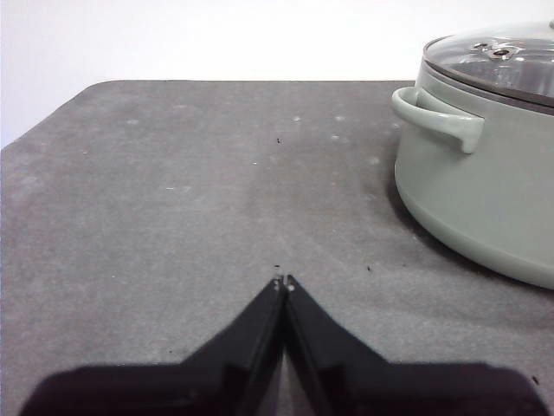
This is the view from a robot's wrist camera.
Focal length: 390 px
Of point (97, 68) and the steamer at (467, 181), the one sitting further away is point (97, 68).
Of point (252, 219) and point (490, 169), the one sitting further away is point (252, 219).
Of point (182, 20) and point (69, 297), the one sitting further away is point (182, 20).
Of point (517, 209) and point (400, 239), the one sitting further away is point (400, 239).
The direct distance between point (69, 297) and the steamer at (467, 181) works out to 0.29 meters.
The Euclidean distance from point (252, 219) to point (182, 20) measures 0.50 meters.
